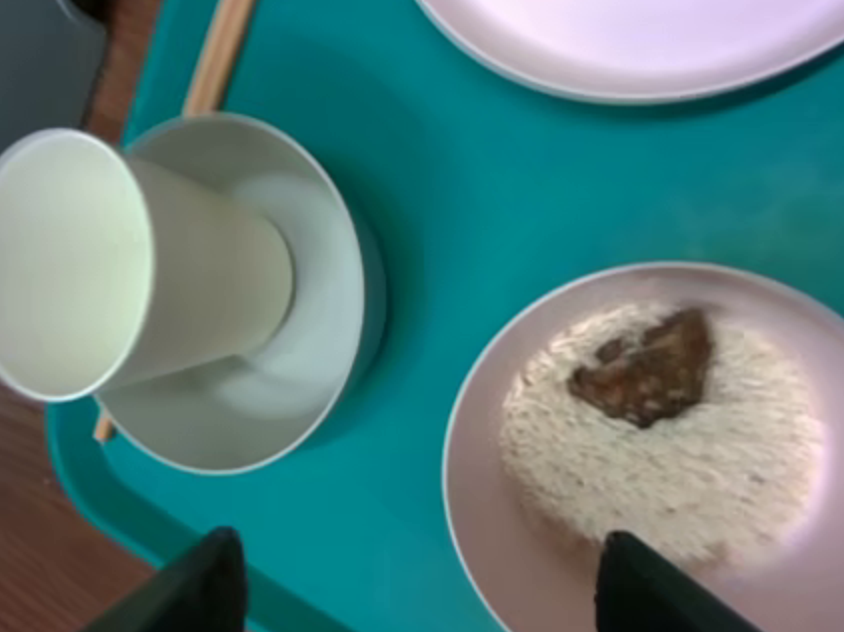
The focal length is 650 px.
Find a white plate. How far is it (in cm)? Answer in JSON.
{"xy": [609, 37], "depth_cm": 20.2}
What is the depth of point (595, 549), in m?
0.20
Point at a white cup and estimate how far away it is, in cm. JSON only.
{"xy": [129, 281], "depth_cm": 17.4}
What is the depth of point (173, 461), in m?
0.22
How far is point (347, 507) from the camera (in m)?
0.25
